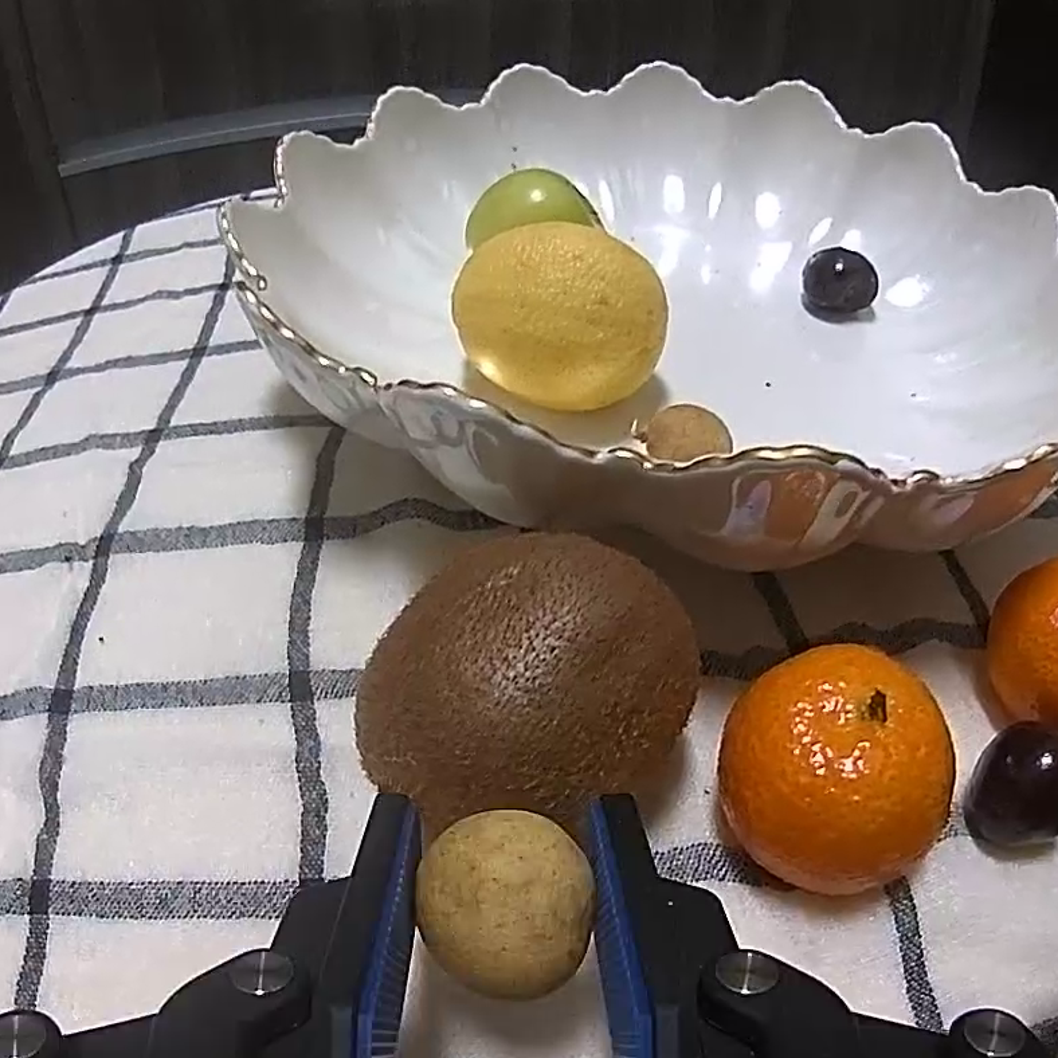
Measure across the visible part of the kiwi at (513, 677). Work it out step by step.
Physical size ≈ 5.0 cm
Endpoints: (423, 587), (626, 790)
Size in the image = √((626 − 423)² + (790 − 587)²) = 287 px
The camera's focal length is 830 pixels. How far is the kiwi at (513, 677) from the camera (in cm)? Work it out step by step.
Distance = focal length × physical size / size in the image = 830 × 5.0 / 287 = 14.5 cm
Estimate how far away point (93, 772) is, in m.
0.168
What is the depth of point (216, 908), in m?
0.149
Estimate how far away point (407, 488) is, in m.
0.230
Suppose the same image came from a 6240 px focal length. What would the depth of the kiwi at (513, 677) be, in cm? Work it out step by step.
Distance = focal length × physical size / size in the image = 6240 × 5.0 / 287 = 108.7 cm
